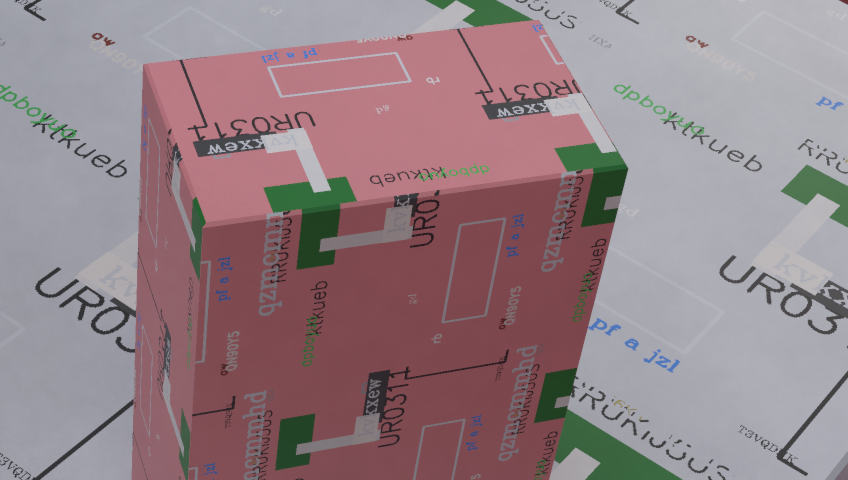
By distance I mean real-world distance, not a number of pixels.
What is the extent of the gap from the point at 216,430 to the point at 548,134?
105 mm

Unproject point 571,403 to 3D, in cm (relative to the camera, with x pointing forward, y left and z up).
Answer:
(62.3, -4.7, -5.2)

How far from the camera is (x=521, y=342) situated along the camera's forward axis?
476 mm

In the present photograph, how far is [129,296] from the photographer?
0.634 m

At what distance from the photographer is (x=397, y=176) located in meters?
0.432

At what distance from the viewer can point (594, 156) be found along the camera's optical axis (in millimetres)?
446

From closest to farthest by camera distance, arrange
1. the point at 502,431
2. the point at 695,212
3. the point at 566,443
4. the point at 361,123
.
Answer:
the point at 361,123 < the point at 502,431 < the point at 566,443 < the point at 695,212

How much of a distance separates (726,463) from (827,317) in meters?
0.082

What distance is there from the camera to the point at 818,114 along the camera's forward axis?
750 millimetres

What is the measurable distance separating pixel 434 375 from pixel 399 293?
3.3 cm

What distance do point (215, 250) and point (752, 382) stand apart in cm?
27.2

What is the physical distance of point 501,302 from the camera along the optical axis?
0.463m

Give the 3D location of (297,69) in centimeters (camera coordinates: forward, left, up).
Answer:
(45.6, 3.0, 4.0)

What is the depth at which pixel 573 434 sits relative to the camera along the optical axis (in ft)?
2.013

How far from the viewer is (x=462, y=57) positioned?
18.37 inches

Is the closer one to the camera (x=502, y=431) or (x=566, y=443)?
(x=502, y=431)

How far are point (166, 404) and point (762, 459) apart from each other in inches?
8.58

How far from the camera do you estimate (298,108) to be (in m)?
0.445

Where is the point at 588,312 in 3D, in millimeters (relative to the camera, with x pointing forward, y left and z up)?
(477, -40, -18)

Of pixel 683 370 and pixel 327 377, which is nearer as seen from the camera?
pixel 327 377

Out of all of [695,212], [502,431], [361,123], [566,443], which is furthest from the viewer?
[695,212]

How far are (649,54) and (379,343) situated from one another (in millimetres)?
336
